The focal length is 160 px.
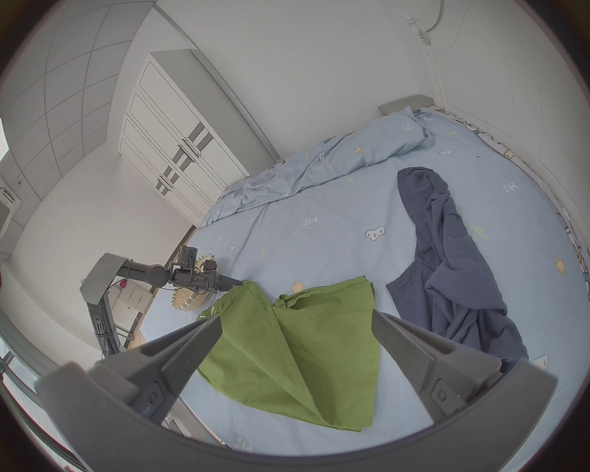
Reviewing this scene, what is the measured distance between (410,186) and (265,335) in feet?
1.656

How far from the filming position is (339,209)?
50.4cm

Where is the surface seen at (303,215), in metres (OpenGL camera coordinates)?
(0.032, 0.072, -0.586)

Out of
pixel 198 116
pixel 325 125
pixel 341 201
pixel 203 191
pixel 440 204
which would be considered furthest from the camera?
pixel 203 191

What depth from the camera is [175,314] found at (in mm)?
621

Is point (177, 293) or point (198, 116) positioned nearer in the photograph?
point (177, 293)

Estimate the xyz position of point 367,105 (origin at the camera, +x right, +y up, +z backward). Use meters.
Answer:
(0.632, 1.131, -1.112)

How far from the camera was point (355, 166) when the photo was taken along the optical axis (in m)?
0.595

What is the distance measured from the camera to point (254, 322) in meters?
0.326

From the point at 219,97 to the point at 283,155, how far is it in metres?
0.905

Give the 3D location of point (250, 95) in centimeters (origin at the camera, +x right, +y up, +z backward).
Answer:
(-43.0, 137.2, -125.4)

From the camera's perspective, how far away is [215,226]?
1.081m

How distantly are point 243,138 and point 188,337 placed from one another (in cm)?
172.8

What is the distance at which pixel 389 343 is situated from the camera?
69 millimetres

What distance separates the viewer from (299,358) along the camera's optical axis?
0.271 meters

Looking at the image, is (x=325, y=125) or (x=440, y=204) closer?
(x=440, y=204)

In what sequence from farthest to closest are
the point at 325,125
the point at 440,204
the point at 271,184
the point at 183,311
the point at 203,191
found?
the point at 203,191
the point at 325,125
the point at 271,184
the point at 183,311
the point at 440,204

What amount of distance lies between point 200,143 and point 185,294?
1.298 m

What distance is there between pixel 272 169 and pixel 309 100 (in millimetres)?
786

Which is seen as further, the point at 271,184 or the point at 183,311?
the point at 271,184

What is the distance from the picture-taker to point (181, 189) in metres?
1.752

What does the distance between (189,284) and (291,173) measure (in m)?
0.653

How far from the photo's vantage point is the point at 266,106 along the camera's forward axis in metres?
1.329
